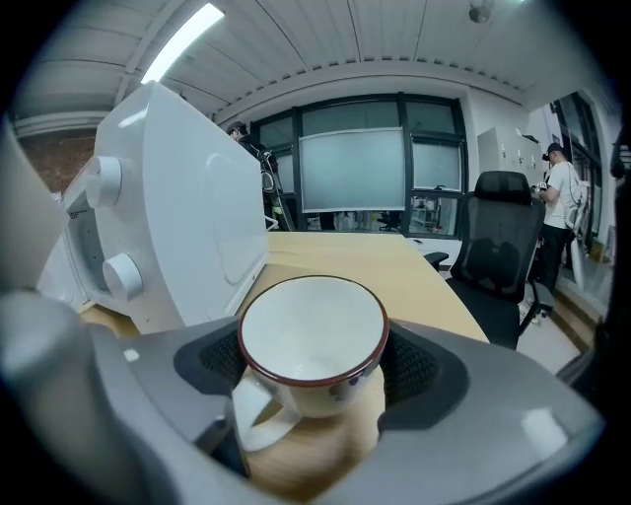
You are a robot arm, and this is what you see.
further back: the spot at (x=327, y=222) or the spot at (x=392, y=183): The spot at (x=327, y=222)
cup pixel: (x=312, y=339)
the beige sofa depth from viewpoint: Not in view
